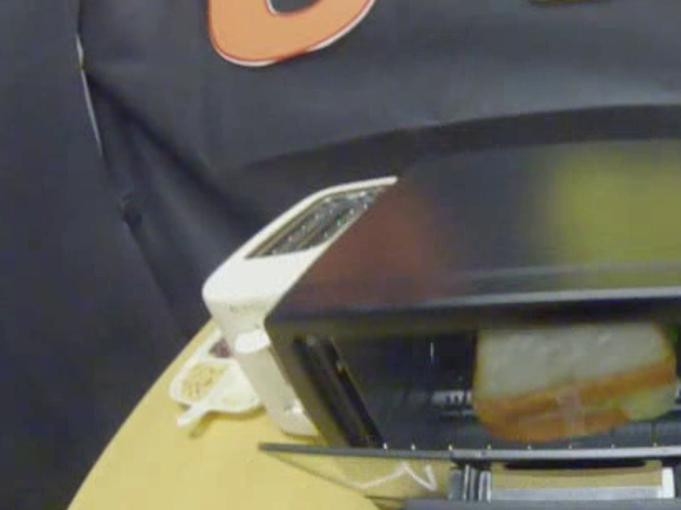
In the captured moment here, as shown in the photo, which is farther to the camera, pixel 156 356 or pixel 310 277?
pixel 156 356

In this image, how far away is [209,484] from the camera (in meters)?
0.407

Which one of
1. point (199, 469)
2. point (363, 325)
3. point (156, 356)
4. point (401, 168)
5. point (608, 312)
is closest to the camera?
point (608, 312)

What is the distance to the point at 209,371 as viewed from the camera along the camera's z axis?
55.8cm

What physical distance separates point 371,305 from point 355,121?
55.7 cm

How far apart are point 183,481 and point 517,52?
0.630 m

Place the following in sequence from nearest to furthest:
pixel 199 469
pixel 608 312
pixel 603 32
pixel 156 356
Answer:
pixel 608 312 < pixel 199 469 < pixel 603 32 < pixel 156 356

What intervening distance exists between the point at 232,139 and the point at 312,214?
427 mm

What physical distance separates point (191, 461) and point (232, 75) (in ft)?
1.995

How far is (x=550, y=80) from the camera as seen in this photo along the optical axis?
1.988 feet

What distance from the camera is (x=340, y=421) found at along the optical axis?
0.251 metres

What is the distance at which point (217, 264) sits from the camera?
0.892 meters

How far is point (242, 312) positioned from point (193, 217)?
578 millimetres

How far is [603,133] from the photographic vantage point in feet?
1.939

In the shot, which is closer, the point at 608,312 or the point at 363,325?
the point at 608,312

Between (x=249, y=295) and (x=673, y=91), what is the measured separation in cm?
53.9

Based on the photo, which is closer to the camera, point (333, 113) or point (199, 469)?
point (199, 469)

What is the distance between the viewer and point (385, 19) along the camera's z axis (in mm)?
676

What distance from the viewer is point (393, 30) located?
67.6 centimetres

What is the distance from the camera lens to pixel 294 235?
0.417 metres

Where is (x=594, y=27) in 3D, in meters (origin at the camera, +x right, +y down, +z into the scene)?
(0.262, -0.335, 0.569)

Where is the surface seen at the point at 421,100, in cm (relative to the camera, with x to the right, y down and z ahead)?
(8.5, -22.7, 68.0)

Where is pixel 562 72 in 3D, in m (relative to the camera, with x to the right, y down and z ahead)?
(0.239, -0.266, 0.598)
